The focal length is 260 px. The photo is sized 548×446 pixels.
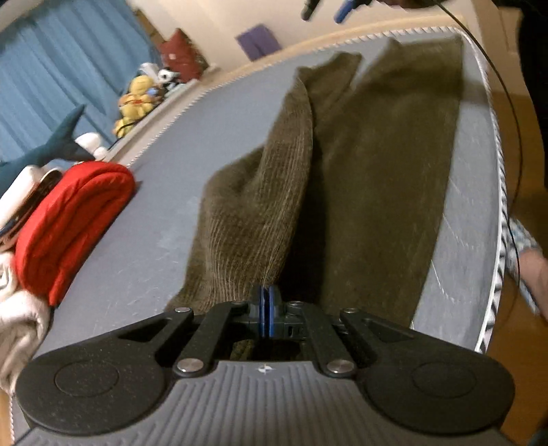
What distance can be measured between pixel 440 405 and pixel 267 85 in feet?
3.144

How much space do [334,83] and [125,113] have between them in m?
1.429

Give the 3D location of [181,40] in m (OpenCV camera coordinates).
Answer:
(-0.543, -1.191, 1.213)

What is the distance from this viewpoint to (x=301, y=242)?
10.92 inches

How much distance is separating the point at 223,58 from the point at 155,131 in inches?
28.53

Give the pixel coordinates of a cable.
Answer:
[519,137]

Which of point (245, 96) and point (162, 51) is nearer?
point (245, 96)

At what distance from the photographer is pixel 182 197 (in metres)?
0.548

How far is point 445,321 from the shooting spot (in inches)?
5.89

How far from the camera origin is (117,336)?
0.233 ft

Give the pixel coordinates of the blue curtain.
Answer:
(61,69)

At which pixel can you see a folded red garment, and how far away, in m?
(75, 219), 0.680 m

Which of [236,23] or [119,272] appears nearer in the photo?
[119,272]

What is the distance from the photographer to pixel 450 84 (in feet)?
0.979

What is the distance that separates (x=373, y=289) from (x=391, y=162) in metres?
0.162

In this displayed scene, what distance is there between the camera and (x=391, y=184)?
25.7 cm

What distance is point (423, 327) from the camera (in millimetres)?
157

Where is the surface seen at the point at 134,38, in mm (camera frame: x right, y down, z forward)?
(-1163, -1672, 1528)

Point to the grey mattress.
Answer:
(212, 113)

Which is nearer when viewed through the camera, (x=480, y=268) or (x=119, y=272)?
(x=480, y=268)

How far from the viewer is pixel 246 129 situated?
611mm
